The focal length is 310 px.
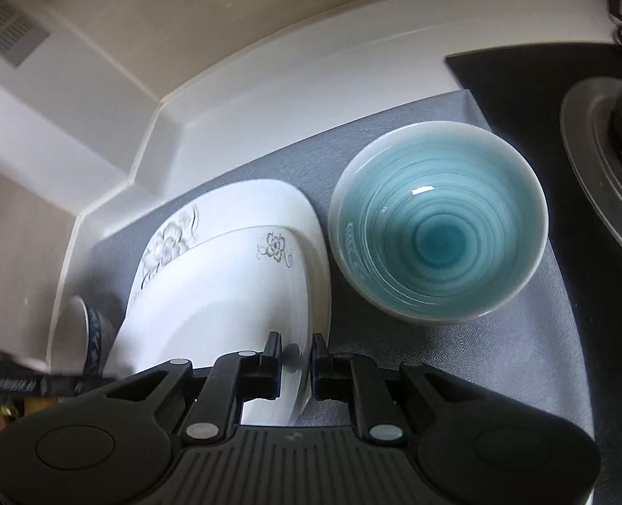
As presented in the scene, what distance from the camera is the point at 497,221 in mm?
166

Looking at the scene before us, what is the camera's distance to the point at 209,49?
0.324 m

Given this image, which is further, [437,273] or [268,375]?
[437,273]

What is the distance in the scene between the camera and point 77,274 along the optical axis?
13.58 inches

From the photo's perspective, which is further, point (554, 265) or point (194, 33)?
point (194, 33)

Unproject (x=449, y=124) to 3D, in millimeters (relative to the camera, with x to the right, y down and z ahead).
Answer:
(84, -78, 166)

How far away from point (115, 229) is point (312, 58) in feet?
1.114

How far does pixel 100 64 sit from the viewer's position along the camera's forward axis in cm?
28.1

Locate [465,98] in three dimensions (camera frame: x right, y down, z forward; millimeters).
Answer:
(131, -130, 219)

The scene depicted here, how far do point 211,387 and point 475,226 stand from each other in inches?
6.96

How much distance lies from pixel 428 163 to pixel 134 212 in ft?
1.133

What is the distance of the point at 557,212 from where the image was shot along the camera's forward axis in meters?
0.161

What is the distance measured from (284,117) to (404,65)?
139 mm

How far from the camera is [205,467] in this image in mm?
43

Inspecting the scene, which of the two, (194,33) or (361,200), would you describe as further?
(194,33)

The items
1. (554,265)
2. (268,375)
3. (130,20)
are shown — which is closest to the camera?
(268,375)

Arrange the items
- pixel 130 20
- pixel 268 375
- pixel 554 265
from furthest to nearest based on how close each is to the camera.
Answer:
pixel 130 20, pixel 554 265, pixel 268 375

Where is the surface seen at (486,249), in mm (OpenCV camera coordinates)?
(110, -3, 174)

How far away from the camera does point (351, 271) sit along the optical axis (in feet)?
0.544

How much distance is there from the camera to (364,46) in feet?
1.015

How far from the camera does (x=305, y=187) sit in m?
0.252

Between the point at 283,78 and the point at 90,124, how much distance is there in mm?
238

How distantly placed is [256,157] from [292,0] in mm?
200
